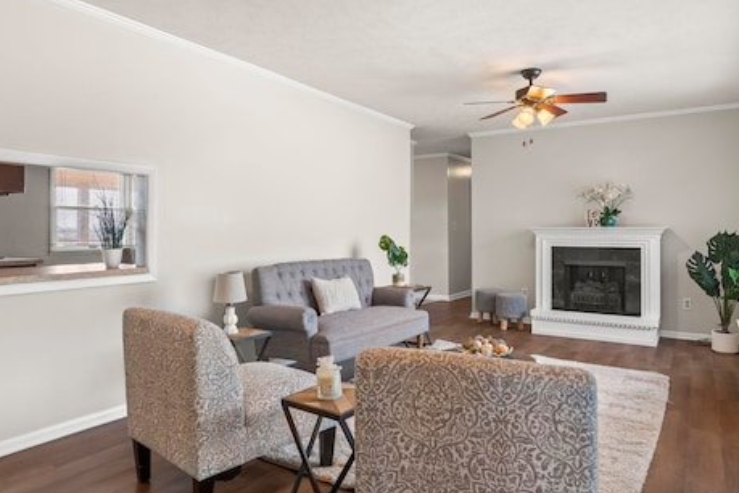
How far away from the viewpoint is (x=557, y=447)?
1486 millimetres

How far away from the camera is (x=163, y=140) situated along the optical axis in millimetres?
3830

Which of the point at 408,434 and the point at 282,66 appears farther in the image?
the point at 282,66

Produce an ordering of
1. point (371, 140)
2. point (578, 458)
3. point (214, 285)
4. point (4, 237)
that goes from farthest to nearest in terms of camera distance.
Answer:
1. point (371, 140)
2. point (4, 237)
3. point (214, 285)
4. point (578, 458)

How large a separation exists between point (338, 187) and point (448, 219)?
13.0 ft

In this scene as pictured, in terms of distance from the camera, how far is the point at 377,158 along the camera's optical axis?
20.6 ft

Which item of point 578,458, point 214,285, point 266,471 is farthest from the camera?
point 214,285

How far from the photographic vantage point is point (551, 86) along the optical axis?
5.00 metres

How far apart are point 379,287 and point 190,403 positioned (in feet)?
11.9

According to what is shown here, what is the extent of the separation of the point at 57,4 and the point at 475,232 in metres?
5.62

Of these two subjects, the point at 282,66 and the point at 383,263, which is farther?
the point at 383,263

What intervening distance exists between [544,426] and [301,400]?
1.10 metres

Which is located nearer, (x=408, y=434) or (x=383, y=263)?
(x=408, y=434)

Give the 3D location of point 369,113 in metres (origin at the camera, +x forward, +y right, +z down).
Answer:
(6.06, 0.00, -1.55)

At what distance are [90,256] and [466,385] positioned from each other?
4.89 meters

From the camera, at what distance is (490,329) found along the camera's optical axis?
659 centimetres

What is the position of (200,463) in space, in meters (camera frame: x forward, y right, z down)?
(2.22, -0.70, 0.89)

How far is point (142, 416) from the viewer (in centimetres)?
257

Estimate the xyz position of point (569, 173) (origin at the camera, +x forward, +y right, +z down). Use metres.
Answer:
(6.66, 2.56, -0.94)

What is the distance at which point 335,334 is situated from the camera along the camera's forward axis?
13.3 ft

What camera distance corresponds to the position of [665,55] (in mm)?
4095

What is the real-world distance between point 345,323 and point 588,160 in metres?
4.03

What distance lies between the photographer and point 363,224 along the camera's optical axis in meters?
6.09
